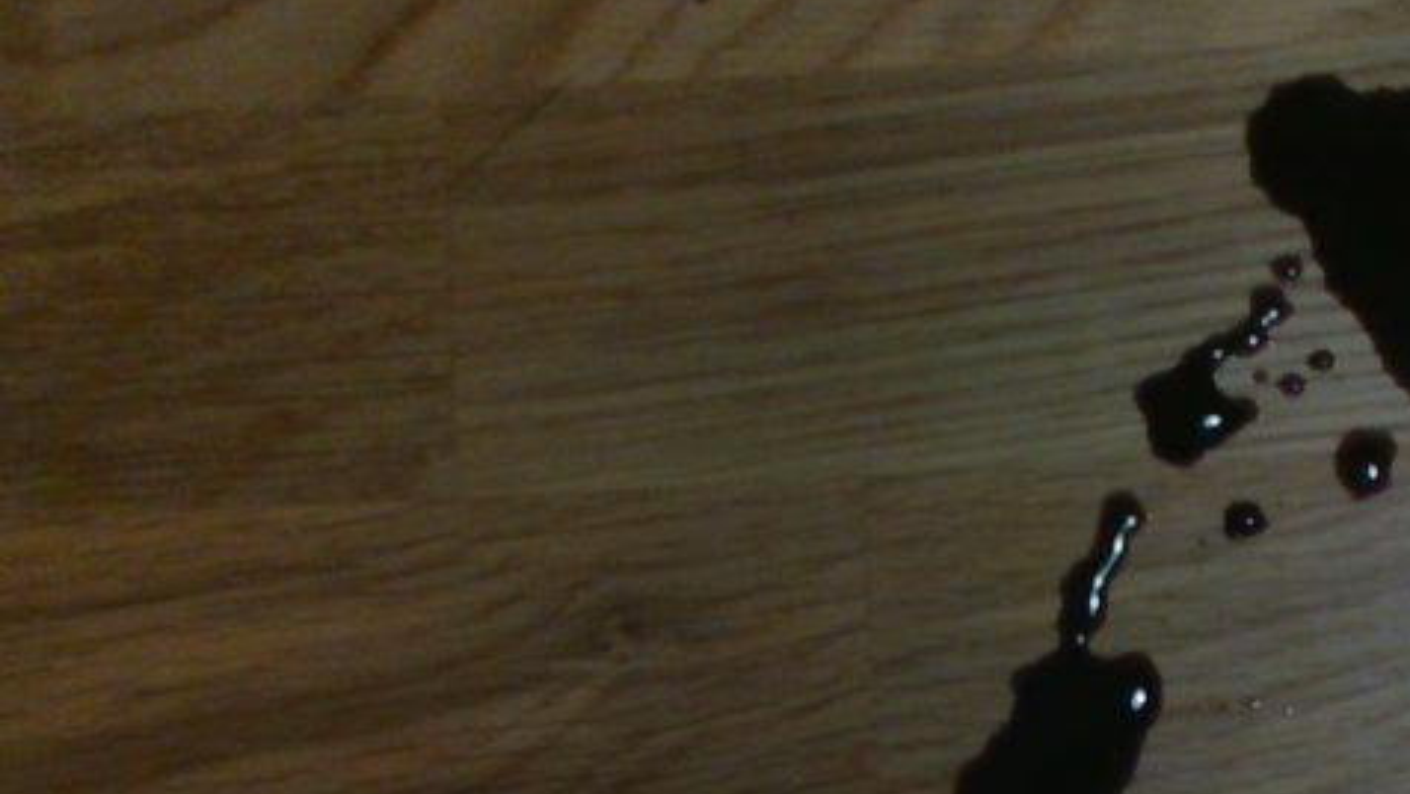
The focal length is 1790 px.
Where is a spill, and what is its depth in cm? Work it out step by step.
Location: (1050, 777)
Opposite edges: (1023, 667), (1143, 731)
Apparent size = √((1143 − 1023)² + (731 − 667)²) = 136 px
Real size ≈ 2.2 cm
Depth = focal length × real size ÷ apparent size = 1790 × 2.2 ÷ 136 = 29.0 cm
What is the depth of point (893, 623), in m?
0.29
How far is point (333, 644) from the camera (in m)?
0.30
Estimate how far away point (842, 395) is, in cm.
29.8
